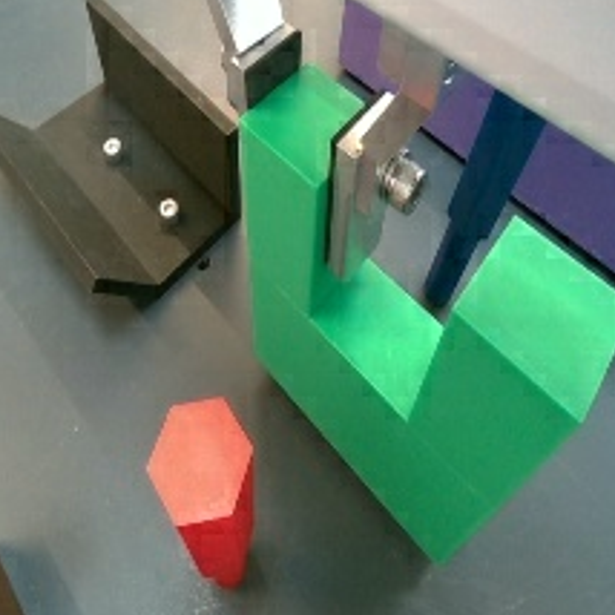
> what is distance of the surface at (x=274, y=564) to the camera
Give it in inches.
7.1
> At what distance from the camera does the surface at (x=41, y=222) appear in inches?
7.7
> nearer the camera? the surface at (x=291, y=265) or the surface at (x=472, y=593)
surface at (x=291, y=265)
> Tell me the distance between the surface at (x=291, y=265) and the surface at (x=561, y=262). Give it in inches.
3.1
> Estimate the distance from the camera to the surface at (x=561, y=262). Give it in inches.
4.5
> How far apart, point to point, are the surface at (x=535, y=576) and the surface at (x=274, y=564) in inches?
4.2
